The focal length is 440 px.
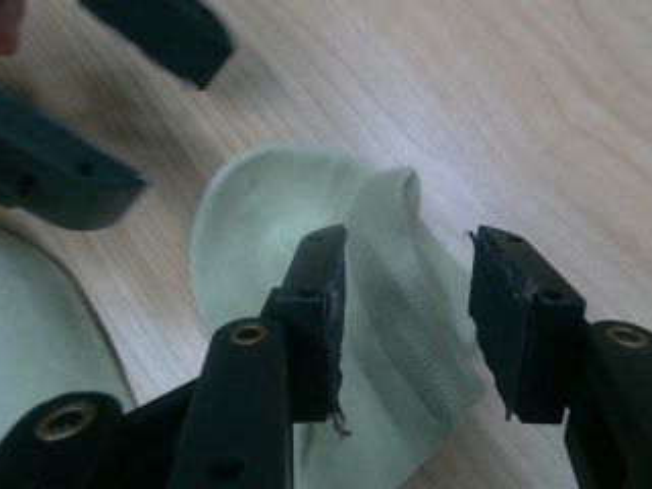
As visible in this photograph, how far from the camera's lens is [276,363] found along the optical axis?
0.063 m

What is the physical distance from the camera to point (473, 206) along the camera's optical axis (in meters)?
0.146

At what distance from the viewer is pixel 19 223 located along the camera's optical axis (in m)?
0.162

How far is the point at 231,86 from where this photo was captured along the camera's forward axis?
175mm

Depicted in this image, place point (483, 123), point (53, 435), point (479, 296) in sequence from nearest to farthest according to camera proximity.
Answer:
1. point (53, 435)
2. point (479, 296)
3. point (483, 123)

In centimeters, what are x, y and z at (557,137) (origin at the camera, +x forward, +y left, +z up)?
(15.2, -8.3, 3.9)

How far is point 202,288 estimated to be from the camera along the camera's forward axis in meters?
0.139

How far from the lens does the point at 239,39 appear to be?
18.3 centimetres

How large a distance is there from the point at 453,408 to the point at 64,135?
0.100m

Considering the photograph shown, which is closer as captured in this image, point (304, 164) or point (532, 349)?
point (532, 349)

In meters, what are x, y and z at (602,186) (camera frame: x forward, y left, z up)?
(0.144, -0.095, 0.020)

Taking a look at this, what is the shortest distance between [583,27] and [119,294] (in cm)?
20.0

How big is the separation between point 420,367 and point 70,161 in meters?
0.085

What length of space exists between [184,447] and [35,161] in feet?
0.219

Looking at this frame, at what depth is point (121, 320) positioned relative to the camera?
14.5 centimetres

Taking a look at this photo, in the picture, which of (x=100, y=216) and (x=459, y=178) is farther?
(x=459, y=178)

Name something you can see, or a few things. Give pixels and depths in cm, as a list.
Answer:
- folded sock (400, 298): 10.2 cm

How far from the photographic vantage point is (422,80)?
6.57 inches
